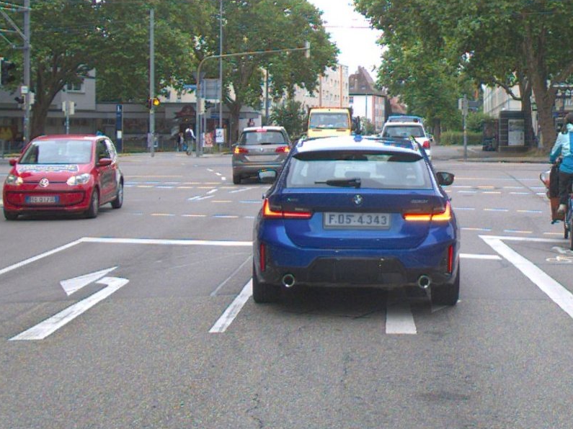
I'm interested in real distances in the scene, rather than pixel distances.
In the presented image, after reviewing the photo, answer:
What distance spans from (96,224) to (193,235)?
3.41m

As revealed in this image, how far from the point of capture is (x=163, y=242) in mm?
16905

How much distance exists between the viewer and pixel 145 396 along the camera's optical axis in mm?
6892

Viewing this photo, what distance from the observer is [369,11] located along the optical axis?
62360mm

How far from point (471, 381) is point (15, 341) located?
142 inches

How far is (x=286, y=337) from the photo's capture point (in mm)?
8839

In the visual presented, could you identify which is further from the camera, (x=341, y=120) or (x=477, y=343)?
(x=341, y=120)

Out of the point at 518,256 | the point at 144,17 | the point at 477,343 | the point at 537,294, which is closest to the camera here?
the point at 477,343

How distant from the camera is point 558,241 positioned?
16824 millimetres

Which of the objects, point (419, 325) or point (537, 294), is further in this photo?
point (537, 294)

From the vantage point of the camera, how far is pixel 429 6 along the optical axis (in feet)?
201

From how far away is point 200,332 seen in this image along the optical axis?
9.04 metres

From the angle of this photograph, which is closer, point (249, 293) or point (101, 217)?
point (249, 293)

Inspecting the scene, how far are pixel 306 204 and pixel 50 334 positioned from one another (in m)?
2.18

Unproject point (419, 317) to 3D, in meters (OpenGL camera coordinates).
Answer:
(1.09, -0.81, -9.55)

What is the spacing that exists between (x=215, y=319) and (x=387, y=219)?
1594mm

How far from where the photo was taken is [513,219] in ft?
68.5

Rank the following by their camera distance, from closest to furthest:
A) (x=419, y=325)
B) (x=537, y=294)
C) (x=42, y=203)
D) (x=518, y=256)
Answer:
(x=419, y=325) < (x=537, y=294) < (x=518, y=256) < (x=42, y=203)

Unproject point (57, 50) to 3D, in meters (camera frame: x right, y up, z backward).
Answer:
(-15.42, 10.69, -80.34)

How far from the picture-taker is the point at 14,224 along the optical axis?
827 inches

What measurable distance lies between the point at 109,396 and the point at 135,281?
5.86 metres

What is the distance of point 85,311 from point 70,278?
2518mm

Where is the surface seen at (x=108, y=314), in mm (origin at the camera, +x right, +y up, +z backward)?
(-1495, -799, -10163)
